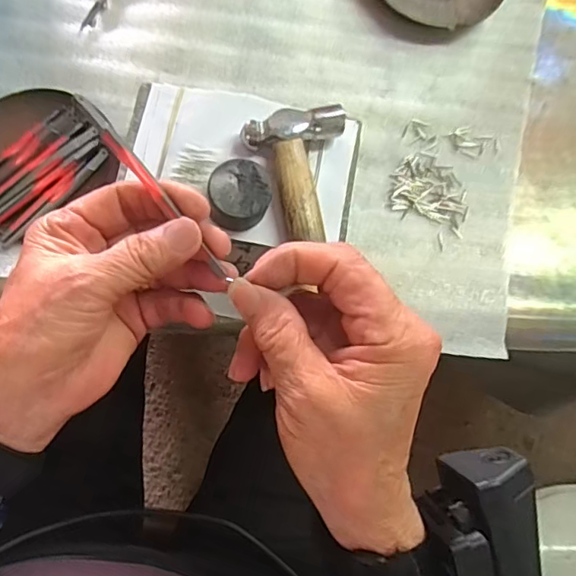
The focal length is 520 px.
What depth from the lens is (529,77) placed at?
485mm

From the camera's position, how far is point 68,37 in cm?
39.6

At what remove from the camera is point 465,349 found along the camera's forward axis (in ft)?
1.33

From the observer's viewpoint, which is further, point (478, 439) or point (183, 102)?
point (478, 439)

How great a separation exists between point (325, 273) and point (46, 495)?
294mm

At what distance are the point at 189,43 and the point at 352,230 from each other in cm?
19.5

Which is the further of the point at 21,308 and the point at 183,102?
the point at 183,102

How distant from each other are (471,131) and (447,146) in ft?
0.08

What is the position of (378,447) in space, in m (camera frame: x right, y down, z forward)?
(0.032, 0.062, 0.208)

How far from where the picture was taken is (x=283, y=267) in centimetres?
21.9

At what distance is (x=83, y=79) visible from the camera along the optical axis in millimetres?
387

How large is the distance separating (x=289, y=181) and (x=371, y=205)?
0.11 m

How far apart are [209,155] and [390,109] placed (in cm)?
17.3

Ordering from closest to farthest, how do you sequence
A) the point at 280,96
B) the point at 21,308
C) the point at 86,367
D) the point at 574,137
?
the point at 21,308 < the point at 86,367 < the point at 280,96 < the point at 574,137

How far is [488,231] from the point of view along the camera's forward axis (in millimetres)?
437

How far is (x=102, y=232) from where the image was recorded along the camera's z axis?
232 mm

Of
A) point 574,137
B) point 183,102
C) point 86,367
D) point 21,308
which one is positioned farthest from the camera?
point 574,137

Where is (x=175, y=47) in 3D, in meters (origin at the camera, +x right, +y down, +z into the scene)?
(-0.094, -0.188, 0.419)

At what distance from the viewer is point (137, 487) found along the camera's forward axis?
0.44 m

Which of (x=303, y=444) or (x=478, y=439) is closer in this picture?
(x=303, y=444)

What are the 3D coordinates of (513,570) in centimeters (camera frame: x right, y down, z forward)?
(9.1, 12.0, 23.6)

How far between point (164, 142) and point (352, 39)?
0.20 metres

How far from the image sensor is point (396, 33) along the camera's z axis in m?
0.47
